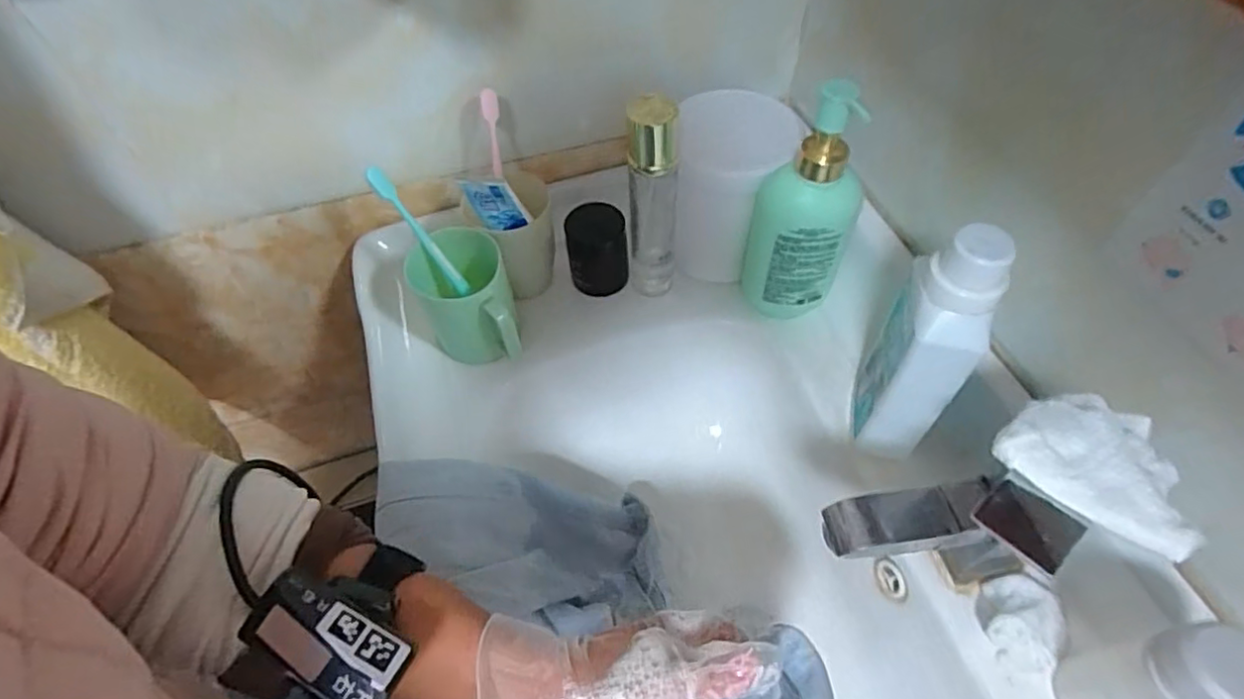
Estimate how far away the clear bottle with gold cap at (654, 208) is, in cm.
53.3
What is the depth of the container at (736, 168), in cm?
56.3
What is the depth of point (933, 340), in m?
0.40
